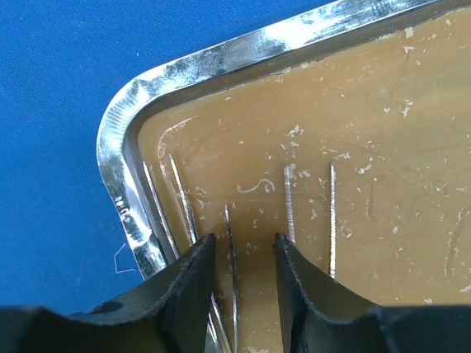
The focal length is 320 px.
fingertip-to-blue cloth @ 72,43 distance - 4.6 inches
